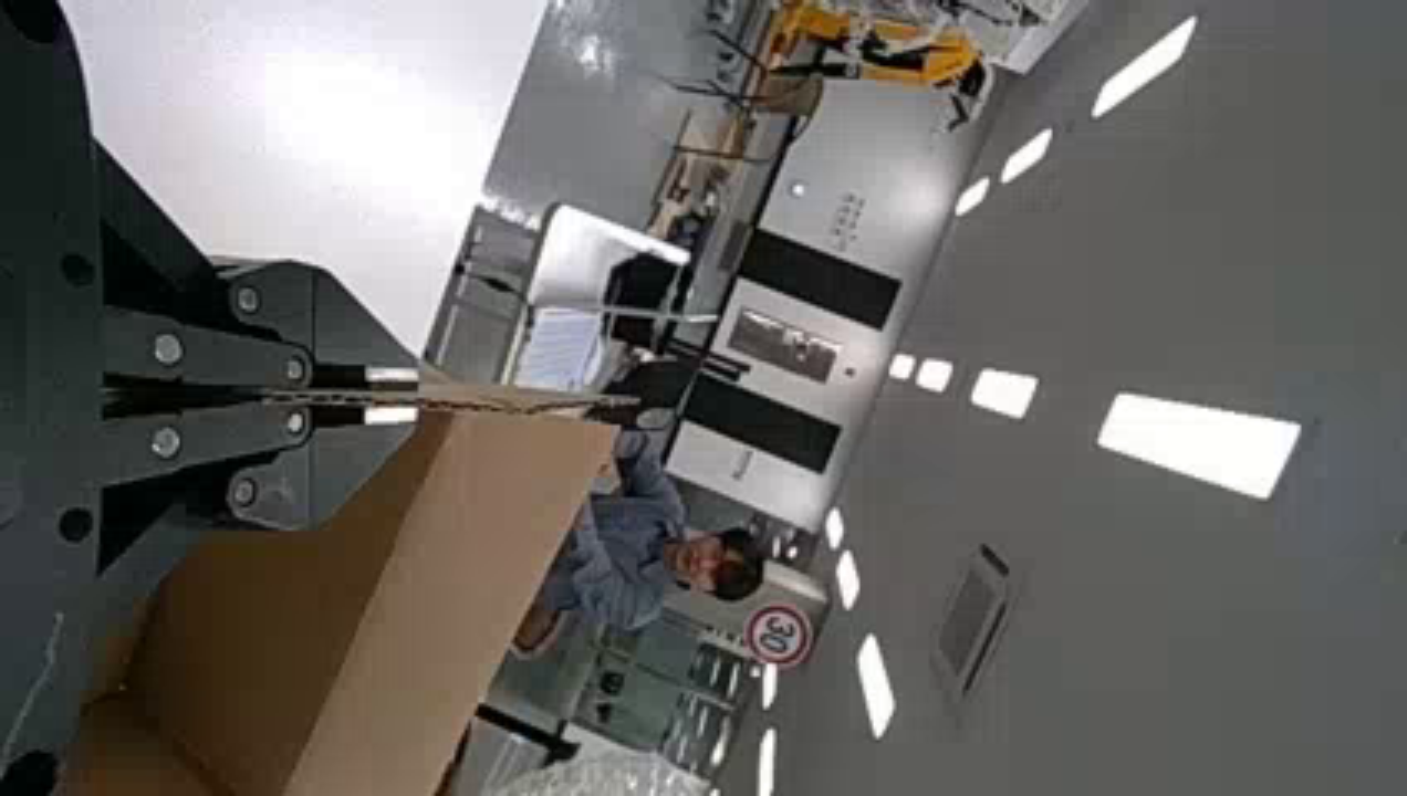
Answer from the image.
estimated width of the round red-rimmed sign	1.5 ft.
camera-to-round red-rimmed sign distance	16.0 ft.
